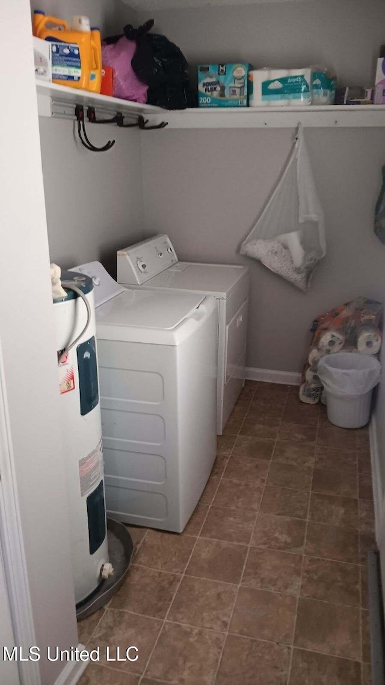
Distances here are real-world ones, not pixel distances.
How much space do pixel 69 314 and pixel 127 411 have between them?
64cm

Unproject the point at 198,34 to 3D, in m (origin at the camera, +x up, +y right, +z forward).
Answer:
(1.75, 0.04, 3.04)

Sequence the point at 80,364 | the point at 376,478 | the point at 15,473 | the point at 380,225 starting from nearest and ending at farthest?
the point at 15,473 < the point at 80,364 < the point at 376,478 < the point at 380,225

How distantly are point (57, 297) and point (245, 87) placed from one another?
199cm

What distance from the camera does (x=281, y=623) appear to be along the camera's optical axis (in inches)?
69.5

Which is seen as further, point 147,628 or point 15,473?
point 147,628

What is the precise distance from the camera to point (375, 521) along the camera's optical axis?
223 cm

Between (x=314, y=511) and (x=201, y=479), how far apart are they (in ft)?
1.66

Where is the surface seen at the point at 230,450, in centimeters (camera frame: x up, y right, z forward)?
(-56, 20, 277)

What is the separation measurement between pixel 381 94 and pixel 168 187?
4.28ft

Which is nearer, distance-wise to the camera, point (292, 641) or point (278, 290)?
point (292, 641)

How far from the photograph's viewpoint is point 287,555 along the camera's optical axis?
207 cm

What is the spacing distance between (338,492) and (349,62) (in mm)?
2240

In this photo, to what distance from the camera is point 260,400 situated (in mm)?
3305

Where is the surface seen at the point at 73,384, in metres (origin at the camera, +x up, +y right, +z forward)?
(-0.13, -0.36, 1.62)

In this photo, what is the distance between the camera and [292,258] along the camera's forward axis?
3135 millimetres

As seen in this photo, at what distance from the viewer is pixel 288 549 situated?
210cm

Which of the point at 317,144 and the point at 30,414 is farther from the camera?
the point at 317,144

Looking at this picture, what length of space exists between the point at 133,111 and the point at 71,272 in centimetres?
158

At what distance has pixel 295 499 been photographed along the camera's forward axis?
2.39 meters

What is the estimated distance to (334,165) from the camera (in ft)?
9.98

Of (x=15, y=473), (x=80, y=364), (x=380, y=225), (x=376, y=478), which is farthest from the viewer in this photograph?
(x=380, y=225)

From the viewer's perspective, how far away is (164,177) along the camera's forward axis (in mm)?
3318
